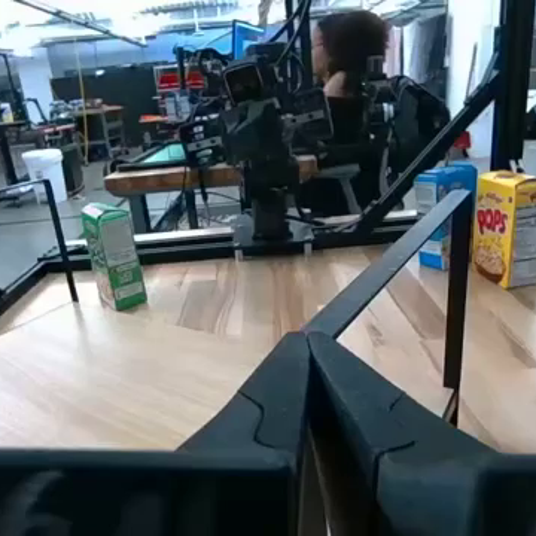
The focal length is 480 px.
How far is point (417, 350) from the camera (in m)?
0.46
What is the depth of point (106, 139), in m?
4.86
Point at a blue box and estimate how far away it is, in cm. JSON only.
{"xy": [453, 177], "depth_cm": 61.2}
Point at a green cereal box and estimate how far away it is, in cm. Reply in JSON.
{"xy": [106, 222], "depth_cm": 56.8}
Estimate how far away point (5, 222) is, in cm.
445.8
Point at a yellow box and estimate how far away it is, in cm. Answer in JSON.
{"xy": [512, 192], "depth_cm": 53.0}
